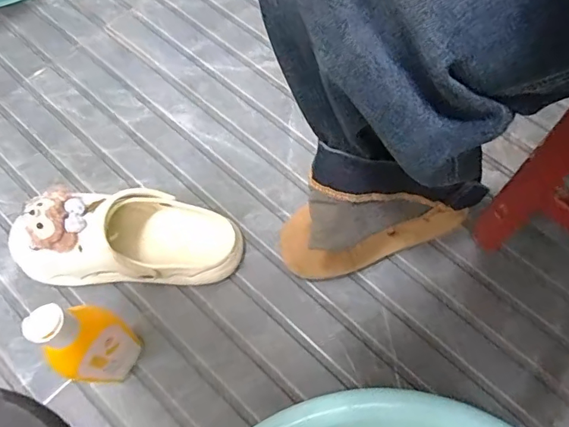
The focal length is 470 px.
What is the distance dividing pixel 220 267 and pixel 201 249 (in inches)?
1.20

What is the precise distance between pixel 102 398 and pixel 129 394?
29 mm

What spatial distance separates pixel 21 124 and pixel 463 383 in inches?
26.17

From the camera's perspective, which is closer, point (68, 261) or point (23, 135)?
point (68, 261)

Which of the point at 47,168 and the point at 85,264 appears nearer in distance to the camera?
the point at 85,264

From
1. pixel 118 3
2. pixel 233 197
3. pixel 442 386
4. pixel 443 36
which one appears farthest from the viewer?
pixel 118 3

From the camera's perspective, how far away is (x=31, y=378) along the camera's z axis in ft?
1.699

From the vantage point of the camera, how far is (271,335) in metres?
0.536

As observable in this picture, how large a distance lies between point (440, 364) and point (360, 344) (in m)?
0.090

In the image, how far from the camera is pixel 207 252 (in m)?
0.539

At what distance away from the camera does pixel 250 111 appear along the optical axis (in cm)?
67.3

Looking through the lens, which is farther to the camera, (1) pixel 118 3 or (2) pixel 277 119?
(1) pixel 118 3

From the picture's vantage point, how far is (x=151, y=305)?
21.77 inches

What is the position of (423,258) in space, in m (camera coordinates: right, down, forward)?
(0.172, 0.056, 0.578)

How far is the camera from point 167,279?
0.540 m

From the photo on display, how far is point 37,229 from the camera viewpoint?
48.9 cm

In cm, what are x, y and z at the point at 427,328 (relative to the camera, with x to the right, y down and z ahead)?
(16.6, 13.3, 54.1)

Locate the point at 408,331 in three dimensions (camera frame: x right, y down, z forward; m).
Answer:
(0.142, 0.136, 0.537)

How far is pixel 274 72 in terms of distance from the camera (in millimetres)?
701

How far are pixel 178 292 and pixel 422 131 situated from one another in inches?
15.29

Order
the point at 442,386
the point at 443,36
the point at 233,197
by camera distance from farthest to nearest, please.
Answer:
1. the point at 233,197
2. the point at 442,386
3. the point at 443,36

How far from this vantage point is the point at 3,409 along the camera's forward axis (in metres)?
0.482

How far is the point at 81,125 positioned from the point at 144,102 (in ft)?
0.314
